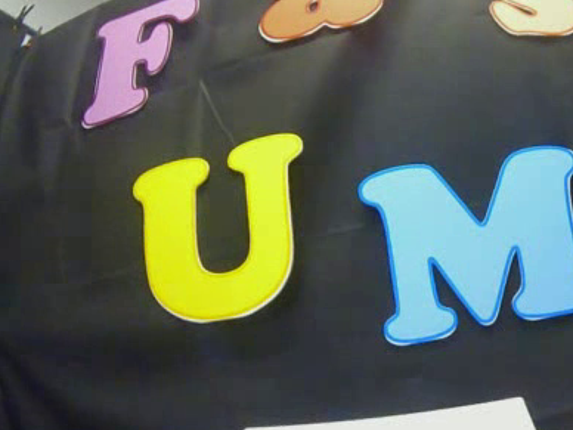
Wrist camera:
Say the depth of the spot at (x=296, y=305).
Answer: 720 mm
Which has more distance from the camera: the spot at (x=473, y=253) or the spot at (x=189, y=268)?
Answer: the spot at (x=189, y=268)
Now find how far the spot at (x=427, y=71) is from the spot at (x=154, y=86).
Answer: 515 mm
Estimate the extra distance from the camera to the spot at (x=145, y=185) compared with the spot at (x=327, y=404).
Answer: 143 mm
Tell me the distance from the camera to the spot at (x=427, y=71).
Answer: 726 mm
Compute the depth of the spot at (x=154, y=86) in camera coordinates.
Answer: 875 mm
